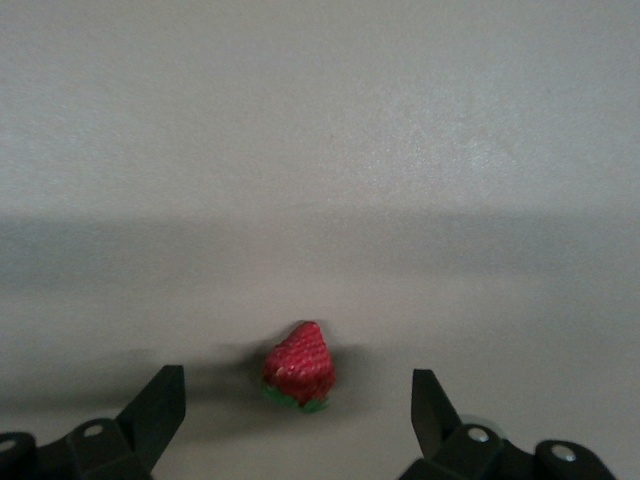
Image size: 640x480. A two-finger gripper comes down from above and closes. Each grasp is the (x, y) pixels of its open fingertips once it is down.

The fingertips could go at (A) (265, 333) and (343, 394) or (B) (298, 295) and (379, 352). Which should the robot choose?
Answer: A

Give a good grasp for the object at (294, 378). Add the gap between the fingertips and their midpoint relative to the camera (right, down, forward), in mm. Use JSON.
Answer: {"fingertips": [[236, 375], [353, 347]], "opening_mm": 54, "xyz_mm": [-12, 52, 174]}

